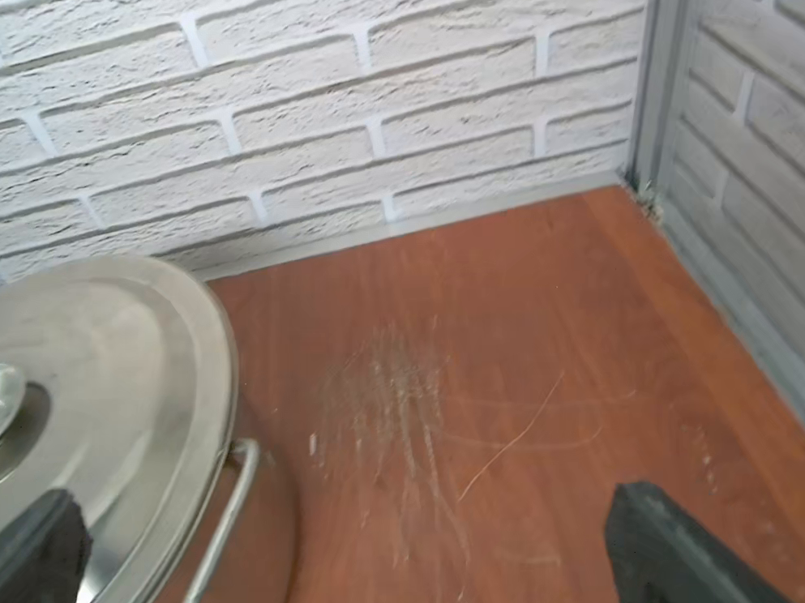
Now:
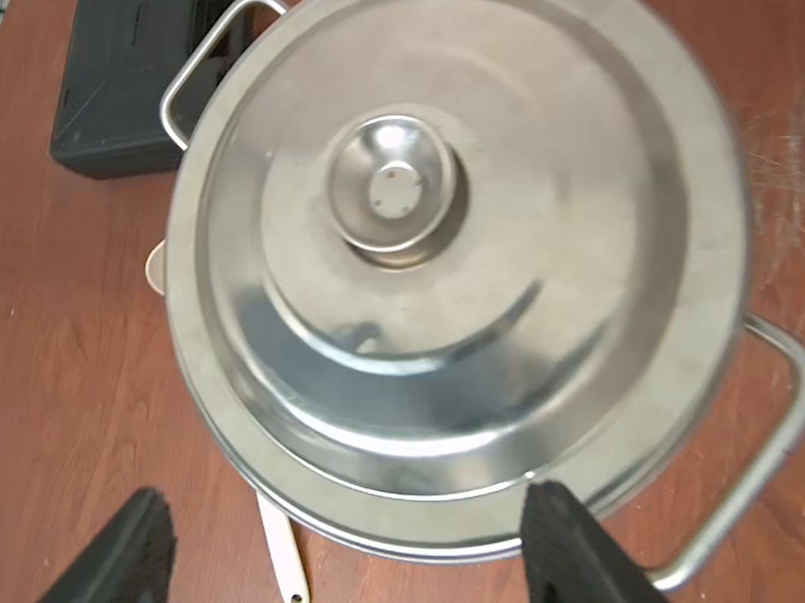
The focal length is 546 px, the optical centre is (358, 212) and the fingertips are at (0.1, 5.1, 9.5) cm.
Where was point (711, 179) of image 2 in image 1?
[212, 359]
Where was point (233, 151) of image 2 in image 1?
out of view
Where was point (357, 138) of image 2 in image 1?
out of view
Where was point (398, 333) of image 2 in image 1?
out of view
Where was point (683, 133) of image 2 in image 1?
[196, 334]
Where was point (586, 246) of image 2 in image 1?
[116, 418]
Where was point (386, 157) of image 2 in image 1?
out of view
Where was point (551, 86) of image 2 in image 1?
[114, 324]
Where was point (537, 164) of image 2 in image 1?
[91, 373]
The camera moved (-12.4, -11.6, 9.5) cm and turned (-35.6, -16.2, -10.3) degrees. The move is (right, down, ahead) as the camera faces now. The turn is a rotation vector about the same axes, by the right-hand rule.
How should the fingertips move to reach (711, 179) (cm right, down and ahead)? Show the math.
Same point in image 1: (212, 359)
Lens distortion: small
Without the rotation = (212, 359) rotated by (35.6, 16.2, 10.3) degrees = (379, -7)
Disparity in x = 379 - 711 = -332 px
Pixels from centre = 379 - 358 = 21 px
Depth = (focal length * move right - pixels from centre * move ahead) / disparity = (546 * (-12.4) - 21 * 9.5) / (-332) = (-6770.4 - 199.5) / (-332) = -6969.9 / (-332) = 21.0 cm
Right of the camera = (x - centre x) * depth / focal length = (711 - 358) * 21.0 / 546 = 13.6 cm
Down from the camera = (y - centre y) * depth / focal length = (179 - 212) * 21.0 / 546 = -1.3 cm
Offset = (right, down, depth) - fingertips = (13.6, -1.3, 21.0) - (0.1, 5.1, 9.5) = (13.5, -6.4, 11.5) cm
Would closing now pinch that exact spot? no
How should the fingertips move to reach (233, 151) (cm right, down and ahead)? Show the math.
Same point in image 1: out of view, so can't triangulate
Estimated depth: about 28.3 cm
Right of the camera: about -6.5 cm
Down from the camera: about -2.9 cm
Offset = (right, down, depth) - fingertips = (-6.5, -2.9, 28.3) - (0.1, 5.1, 9.5) = (-6.6, -8.0, 18.8) cm
Would closing now pinch that exact spot? no
